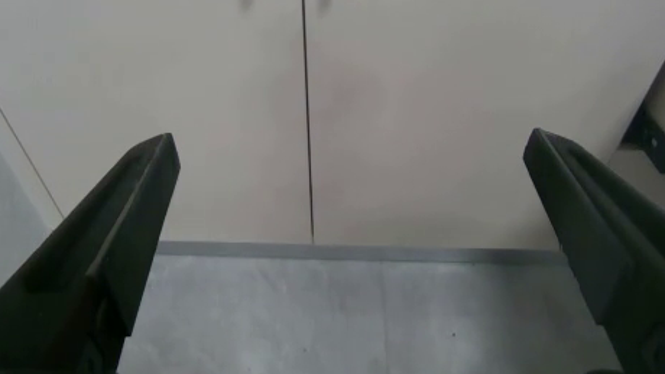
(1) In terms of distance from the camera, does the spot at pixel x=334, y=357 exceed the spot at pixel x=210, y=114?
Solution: yes
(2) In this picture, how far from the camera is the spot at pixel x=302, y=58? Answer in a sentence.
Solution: I'd say 0.523 meters.
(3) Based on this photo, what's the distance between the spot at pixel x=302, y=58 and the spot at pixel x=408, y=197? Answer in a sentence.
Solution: It's about 0.270 meters.
